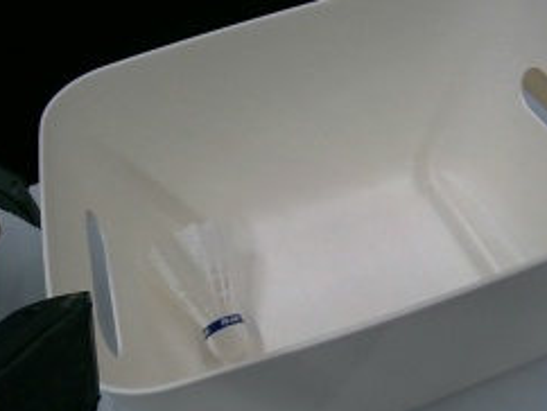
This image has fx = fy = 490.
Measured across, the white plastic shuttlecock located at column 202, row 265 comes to 2.0 inches.
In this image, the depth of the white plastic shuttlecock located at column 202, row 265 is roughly 13.4 inches.
